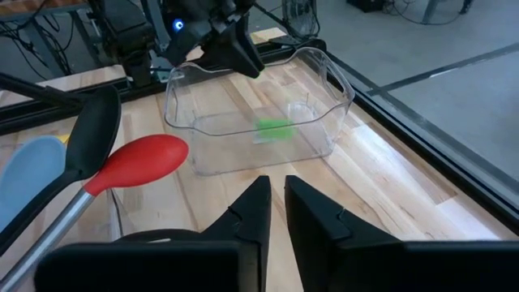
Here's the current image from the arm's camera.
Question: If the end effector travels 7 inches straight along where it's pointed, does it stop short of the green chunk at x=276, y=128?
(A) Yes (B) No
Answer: (A)

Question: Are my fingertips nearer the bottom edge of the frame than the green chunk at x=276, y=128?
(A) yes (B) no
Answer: (A)

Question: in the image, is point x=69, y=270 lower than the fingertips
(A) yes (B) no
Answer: (A)

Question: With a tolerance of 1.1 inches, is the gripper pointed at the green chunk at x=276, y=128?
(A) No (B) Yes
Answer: (A)

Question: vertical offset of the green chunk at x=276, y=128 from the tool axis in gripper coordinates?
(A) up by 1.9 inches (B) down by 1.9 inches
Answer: (B)

